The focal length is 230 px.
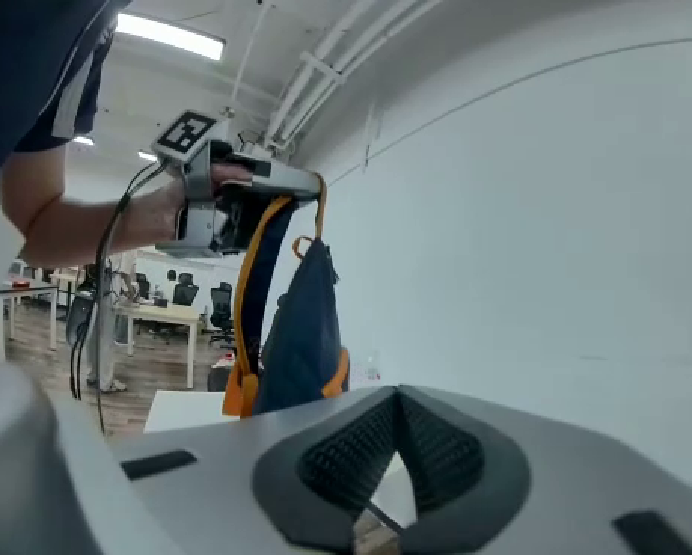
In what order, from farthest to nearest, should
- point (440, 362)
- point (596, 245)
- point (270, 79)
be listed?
point (270, 79), point (440, 362), point (596, 245)

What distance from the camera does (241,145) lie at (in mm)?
2713

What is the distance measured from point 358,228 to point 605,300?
50.67 inches

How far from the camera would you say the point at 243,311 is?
239 millimetres

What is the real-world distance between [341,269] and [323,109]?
2492 millimetres

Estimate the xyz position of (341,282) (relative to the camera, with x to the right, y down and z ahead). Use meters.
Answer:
(-0.031, 0.035, 1.505)

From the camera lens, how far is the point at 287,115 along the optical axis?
6.995 feet

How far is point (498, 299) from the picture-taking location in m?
0.618

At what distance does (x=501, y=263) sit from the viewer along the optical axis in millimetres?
625

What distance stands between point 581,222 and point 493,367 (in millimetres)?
521

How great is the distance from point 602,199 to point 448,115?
83.1 centimetres

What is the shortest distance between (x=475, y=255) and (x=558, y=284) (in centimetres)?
30.2

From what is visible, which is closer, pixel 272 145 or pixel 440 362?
pixel 440 362

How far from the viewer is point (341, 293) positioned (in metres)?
1.484

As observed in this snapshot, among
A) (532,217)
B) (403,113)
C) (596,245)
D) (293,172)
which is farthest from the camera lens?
(403,113)

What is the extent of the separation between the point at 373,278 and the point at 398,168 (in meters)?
0.636

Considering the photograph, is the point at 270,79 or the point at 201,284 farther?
the point at 201,284

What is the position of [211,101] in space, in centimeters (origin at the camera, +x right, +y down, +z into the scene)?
(-182.9, -219.4, 237.8)

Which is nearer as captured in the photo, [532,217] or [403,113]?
[532,217]

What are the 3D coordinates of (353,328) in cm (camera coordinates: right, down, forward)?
(3.9, 29.2, 130.3)

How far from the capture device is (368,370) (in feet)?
2.765

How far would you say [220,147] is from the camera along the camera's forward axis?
0.687 ft

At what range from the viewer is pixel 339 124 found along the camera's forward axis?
82.91 inches
